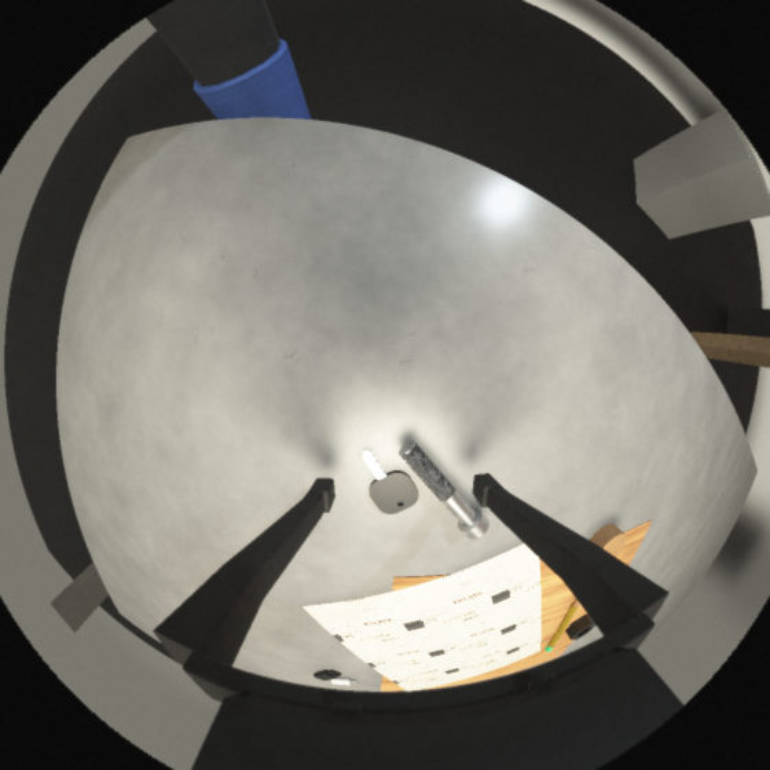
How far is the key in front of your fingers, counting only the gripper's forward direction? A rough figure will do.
Roughly 17mm
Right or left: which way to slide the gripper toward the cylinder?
Right
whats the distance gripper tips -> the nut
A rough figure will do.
Roughly 369mm
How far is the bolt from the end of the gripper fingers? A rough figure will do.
Roughly 26mm
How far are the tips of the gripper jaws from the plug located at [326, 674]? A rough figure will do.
Roughly 329mm
